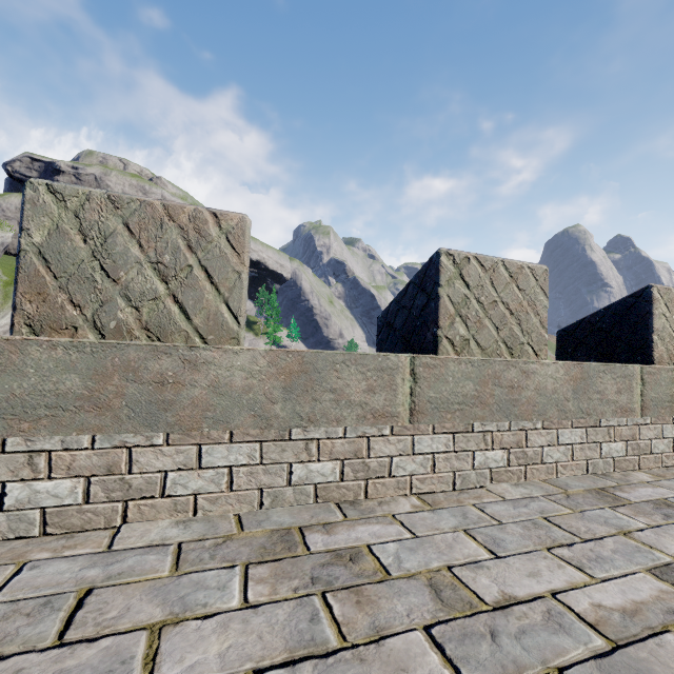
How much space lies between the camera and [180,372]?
2043 millimetres

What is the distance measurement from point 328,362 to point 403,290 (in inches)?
62.3

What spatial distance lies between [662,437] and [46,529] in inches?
208

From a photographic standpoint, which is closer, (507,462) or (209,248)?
(209,248)

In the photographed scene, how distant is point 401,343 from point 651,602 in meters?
2.43

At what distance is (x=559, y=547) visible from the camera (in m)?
1.91

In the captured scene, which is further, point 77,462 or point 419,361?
point 419,361

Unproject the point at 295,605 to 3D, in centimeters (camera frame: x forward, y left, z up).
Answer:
(137, 17, -109)

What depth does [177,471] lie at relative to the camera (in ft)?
6.64

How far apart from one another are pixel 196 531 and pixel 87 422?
0.86 meters

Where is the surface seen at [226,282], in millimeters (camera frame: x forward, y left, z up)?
(2414, 788, 389)

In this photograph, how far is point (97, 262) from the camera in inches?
85.0

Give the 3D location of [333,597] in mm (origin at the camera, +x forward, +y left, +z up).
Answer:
(1439, 16, -1113)

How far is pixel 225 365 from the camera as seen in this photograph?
2.13m

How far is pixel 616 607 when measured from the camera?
1.46 metres

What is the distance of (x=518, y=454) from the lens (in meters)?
2.89

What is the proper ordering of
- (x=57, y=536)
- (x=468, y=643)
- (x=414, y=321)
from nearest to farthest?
(x=468, y=643), (x=57, y=536), (x=414, y=321)

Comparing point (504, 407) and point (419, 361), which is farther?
point (504, 407)

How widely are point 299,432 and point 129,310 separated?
1.38 metres

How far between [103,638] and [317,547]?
0.95m

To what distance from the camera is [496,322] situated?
3205 millimetres

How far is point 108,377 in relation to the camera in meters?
1.92

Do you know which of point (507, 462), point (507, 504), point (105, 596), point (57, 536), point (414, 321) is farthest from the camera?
point (414, 321)
